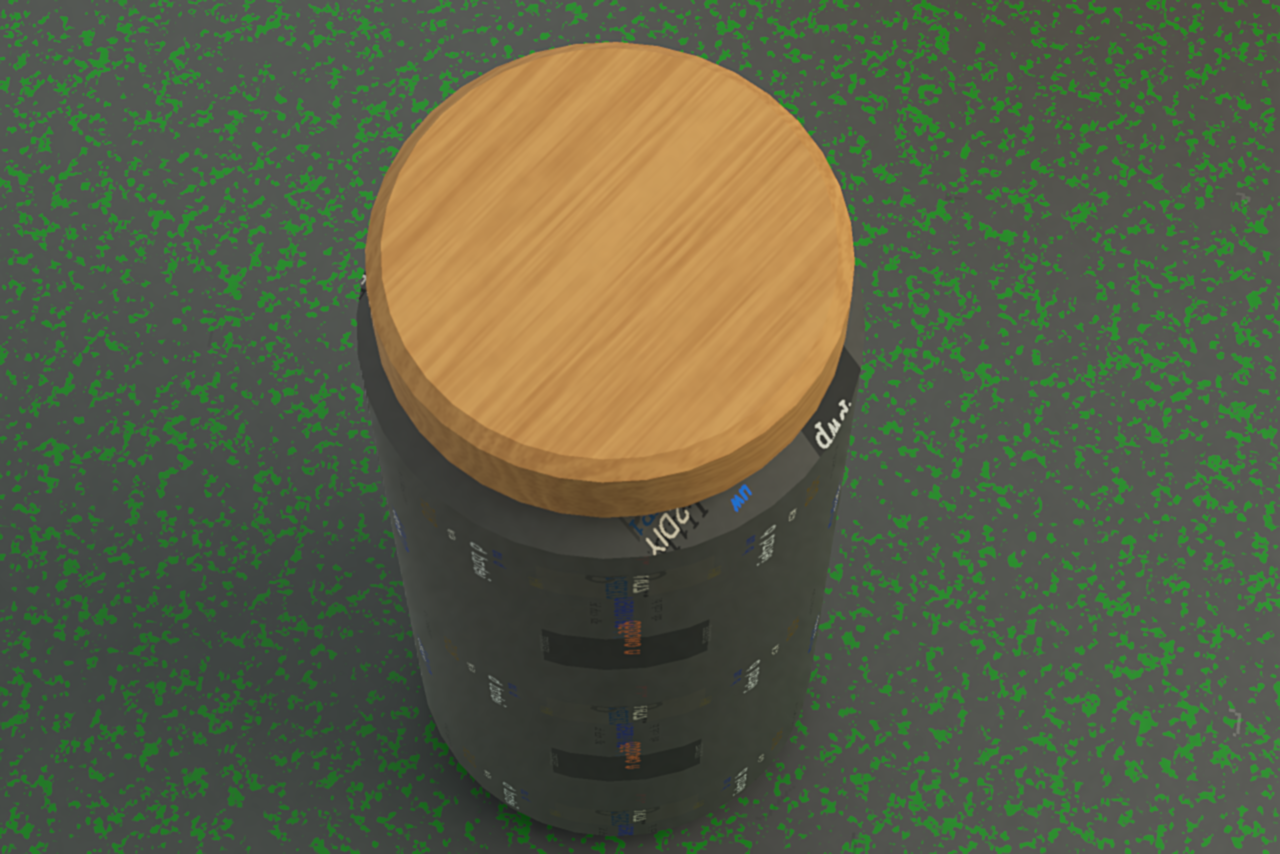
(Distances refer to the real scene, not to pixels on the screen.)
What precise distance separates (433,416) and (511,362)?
0.011 meters

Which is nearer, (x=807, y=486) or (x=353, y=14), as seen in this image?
(x=807, y=486)

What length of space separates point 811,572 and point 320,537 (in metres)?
0.118

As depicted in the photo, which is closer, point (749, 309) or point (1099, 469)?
point (749, 309)

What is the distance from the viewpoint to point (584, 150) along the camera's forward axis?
1.202 feet

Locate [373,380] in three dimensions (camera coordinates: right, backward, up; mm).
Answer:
(-32, -375, 6)

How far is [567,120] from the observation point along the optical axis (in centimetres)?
36.8

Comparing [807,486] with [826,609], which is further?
[826,609]

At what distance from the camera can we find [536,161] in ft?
1.200

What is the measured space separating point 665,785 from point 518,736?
27 millimetres

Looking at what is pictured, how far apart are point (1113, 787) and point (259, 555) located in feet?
0.466

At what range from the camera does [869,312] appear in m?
0.521

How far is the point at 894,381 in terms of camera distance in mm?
516

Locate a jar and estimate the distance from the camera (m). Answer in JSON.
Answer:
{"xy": [612, 424], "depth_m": 0.352}

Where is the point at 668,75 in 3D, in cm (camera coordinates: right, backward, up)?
(0.3, -37.0, 4.2)

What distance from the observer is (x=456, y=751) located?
479 millimetres

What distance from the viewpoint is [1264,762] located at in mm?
491

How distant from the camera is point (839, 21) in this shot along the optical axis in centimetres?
54.3
